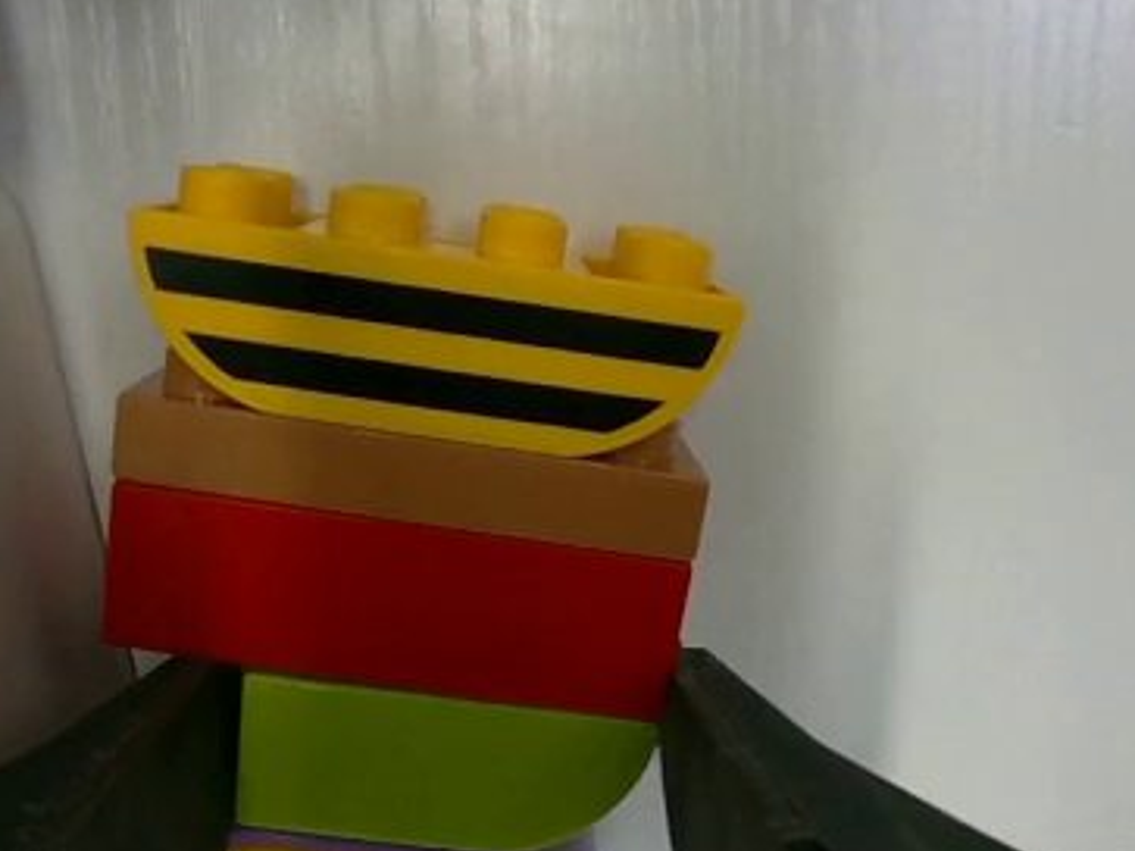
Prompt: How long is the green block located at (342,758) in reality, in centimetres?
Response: 4.3 centimetres

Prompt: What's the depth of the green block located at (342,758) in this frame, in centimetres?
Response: 13.7 centimetres

